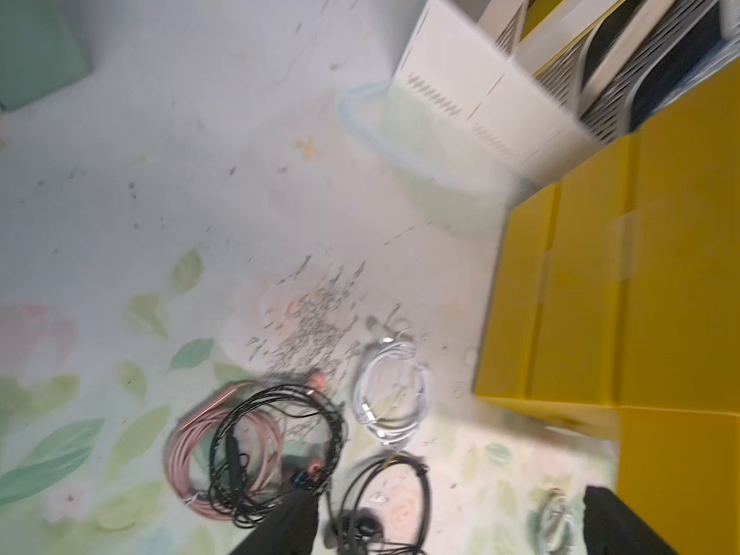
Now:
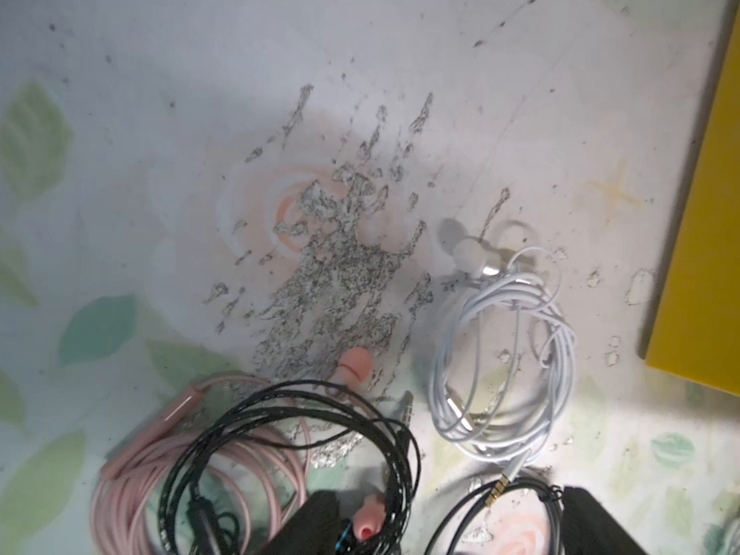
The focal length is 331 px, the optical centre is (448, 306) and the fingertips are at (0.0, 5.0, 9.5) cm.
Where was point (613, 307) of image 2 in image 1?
[456, 365]
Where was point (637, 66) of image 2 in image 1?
[461, 255]
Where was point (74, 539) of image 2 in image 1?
[150, 468]
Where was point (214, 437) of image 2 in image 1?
[245, 406]
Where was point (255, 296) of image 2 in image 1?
[271, 344]
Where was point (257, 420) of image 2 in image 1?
[267, 400]
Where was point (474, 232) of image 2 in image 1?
[382, 322]
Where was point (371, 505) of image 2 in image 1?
[317, 460]
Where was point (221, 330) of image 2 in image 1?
[251, 359]
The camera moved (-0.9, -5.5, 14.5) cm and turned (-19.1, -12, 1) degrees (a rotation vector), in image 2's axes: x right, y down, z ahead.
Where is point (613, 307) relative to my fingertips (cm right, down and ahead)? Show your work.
Match in image 1: (456, 365)
Lens distortion: small
Corrected for the turn = (456, 365) rotated by (19.1, 12, -1) degrees = (527, 253)
Shift in x = 527 - 613 = -86 px
Pixels from centre = 527 - 448 = 79 px
Depth = (focal length × move right - pixels from centre × move ahead) / shift = (331 × (-0.9) - 79 × 14.5) / (-86) = (-297.9 - 1145.5) / (-86) = -1443.4 / (-86) = 16.8 cm
Right of the camera = (x - centre x) × depth / focal length = (613 - 448) × 16.8 / 331 = 8.4 cm
Down from the camera = (y - centre y) × depth / focal length = (307 - 306) × 16.8 / 331 = 0.1 cm
From the fingertips = (right, down, depth) - fingertips = (8.4, 0.1, 16.8) - (0.0, 5.0, 9.5) = (8.4, -4.9, 7.3) cm
Would the fingertips close on that exact spot? no
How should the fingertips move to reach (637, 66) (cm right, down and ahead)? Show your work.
Match in image 1: (461, 255)
Lens distortion: small
Corrected for the turn = (461, 255) rotated by (19.1, 12, -1) degrees = (537, 126)
Shift in x = 537 - 637 = -100 px
Pixels from centre = 537 - 448 = 89 px
Depth = (focal length × move right - pixels from centre × move ahead) / shift = (331 × (-0.9) - 89 × 14.5) / (-100) = (-297.9 - 1290.5) / (-100) = -1588.4 / (-100) = 15.9 cm
Right of the camera ≈ 9.1 cm
Down from the camera ≈ -10.8 cm
From the fingertips = (right, down, depth) - fingertips = (9.1, -10.8, 15.9) - (0.0, 5.0, 9.5) = (9.1, -15.8, 6.4) cm
Would the fingertips close on that exact spot? no
